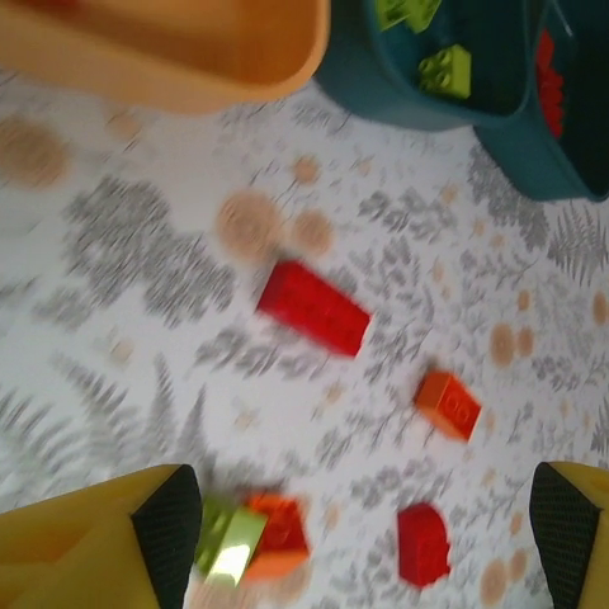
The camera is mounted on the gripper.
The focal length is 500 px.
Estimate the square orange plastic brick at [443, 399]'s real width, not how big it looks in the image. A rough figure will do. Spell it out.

Three centimetres.

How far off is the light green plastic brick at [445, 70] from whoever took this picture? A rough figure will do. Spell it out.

Thirty-four centimetres.

